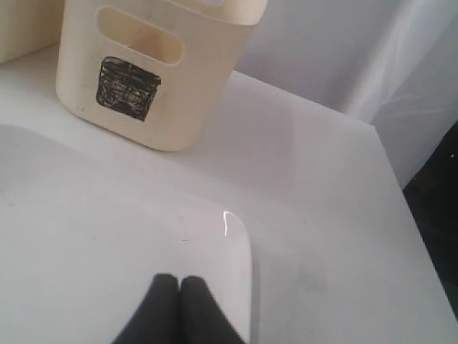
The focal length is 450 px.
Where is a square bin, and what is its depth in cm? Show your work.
Location: (154, 121)
Endpoints: (57, 67), (234, 67)
Size in the image = 234 - 57 = 177 px
Real size: about 17.4 cm
Depth = focal length * real size / size in the image = 450 * 17.4 / 177 = 44.2 cm
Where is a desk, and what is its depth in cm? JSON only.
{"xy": [319, 260], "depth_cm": 42.1}
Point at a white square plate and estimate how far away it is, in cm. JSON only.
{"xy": [26, 288], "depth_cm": 29.8}
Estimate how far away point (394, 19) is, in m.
0.685
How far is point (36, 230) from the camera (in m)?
0.338
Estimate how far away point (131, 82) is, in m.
0.421
